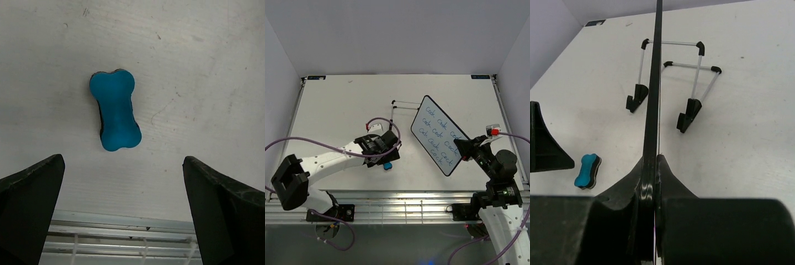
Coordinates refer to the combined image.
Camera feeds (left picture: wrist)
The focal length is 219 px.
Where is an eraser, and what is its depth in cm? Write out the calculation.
Location: (115, 110)
Edges: (110, 73), (120, 148)
Size in the image = sqrt((120 - 110)^2 + (148 - 73)^2) = 76 px
Actual size ≈ 6.8 cm
Distance from the camera = focal length * actual size / size in the image = 219 * 6.8 / 76 = 19.6 cm
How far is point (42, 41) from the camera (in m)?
0.183
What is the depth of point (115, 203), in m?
0.256
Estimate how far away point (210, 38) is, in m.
0.204
